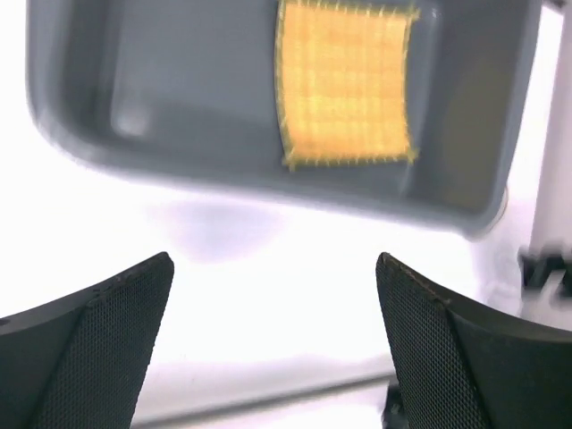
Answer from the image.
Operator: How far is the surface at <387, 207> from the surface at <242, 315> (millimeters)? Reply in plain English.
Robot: The direct distance between the surface at <387, 207> and the surface at <242, 315> works out to 236 mm.
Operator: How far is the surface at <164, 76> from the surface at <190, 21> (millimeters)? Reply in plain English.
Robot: The direct distance between the surface at <164, 76> and the surface at <190, 21> works out to 71 mm.
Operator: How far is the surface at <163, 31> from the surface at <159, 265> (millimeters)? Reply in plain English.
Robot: The direct distance between the surface at <163, 31> and the surface at <159, 265> works out to 344 mm.
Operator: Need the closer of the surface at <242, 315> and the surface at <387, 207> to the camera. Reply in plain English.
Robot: Of the surface at <242, 315> and the surface at <387, 207>, the shallower in depth is the surface at <387, 207>.
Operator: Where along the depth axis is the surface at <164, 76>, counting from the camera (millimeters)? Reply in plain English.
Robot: In this image, the depth of the surface at <164, 76> is roughly 387 mm.
